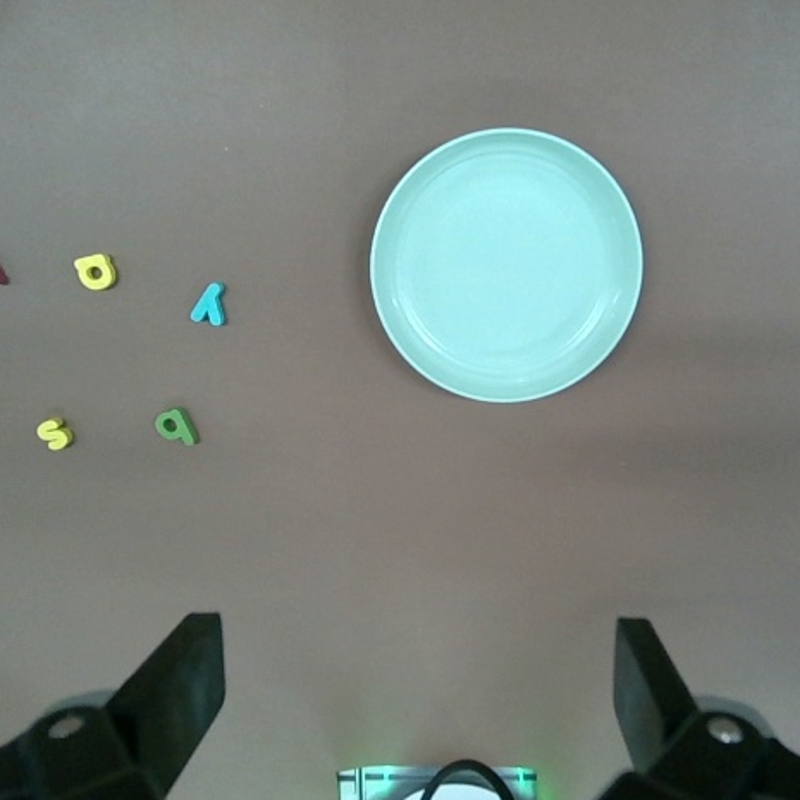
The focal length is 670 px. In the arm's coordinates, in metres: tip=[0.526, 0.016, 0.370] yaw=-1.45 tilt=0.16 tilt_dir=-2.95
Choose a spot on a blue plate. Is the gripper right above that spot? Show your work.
Blue plate: at (508, 258)
Going straight down, the gripper lands at: (444, 338)
Offset right in the picture ≈ 0.050 m
Offset up in the picture ≈ 0.059 m
Picture right, in the arm's axes = (cos(yaw), sin(yaw)) = (cos(-1.45), sin(-1.45)) = (0.121, -0.993)
Picture up, in the arm's axes = (-sin(yaw), cos(yaw)) = (0.993, 0.121)
Move = offset right · picture right + offset up · picture up = 0.050 · (0.121, -0.993) + 0.059 · (0.993, 0.121) = (0.065, -0.043) m
Goal = tip + move = (0.526, 0.016) + (0.065, -0.043) = (0.591, -0.027) m
Length of the move = √(0.065² + (-0.043)²) = 0.078 m
Lined up (within 0.02 m)? 0.078 ≥ 0.02, so no
